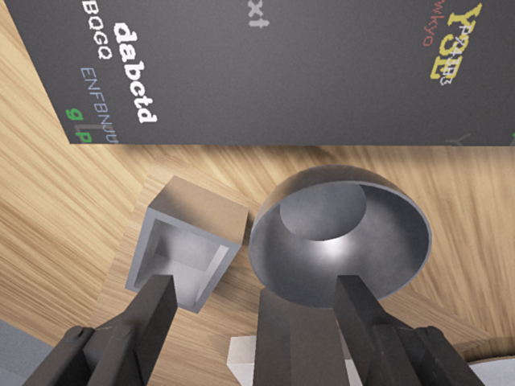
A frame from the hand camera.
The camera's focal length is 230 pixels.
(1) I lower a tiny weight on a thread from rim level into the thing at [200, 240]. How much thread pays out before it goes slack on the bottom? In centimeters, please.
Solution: 3.1
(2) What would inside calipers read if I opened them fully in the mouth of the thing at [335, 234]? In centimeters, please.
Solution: 8.5
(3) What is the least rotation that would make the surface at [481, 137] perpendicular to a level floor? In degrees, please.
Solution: 90
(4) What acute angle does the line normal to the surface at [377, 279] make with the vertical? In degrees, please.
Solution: 84
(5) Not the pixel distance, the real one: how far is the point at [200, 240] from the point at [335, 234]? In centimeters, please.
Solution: 9.8
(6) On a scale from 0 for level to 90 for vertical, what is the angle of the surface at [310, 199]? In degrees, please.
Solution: 0
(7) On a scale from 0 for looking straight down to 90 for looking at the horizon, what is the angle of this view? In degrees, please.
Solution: 32
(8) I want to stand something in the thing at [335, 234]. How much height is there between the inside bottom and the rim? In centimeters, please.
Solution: 4.1
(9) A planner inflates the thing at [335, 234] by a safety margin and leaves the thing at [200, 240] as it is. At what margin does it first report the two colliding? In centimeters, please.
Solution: 0.5
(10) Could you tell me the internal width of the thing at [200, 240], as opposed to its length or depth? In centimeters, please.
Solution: 4.3
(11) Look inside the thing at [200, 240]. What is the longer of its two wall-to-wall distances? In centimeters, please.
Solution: 6.8
